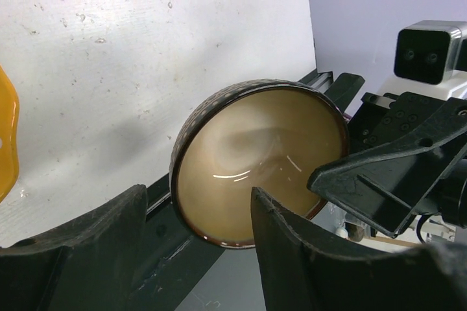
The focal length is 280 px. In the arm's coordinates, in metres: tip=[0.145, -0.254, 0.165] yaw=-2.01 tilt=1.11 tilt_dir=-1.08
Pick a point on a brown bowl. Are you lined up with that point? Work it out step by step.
Brown bowl: pixel (263, 132)
Where the gripper would land, going straight down: (179, 187)
Gap right in the picture ≈ 0.055 m
Gap up in the picture ≈ 0.031 m
Picture right, in the arm's axes = (cos(yaw), sin(yaw)) = (cos(-2.01), sin(-2.01)) = (-0.425, -0.905)
Picture up, in the arm's axes = (-sin(yaw), cos(yaw)) = (0.905, -0.425)
Move = gap right × picture right + gap up × picture up = 0.055 × (-0.425, -0.905) + 0.031 × (0.905, -0.425) = (0.005, -0.063) m
New position = tip + move = (0.145, -0.254) + (0.005, -0.063) = (0.150, -0.317) m
Distance to move = √(0.005² + (-0.063)²) = 0.063 m
Lined up (within 0.02 m)? 0.063 ≥ 0.02, so no
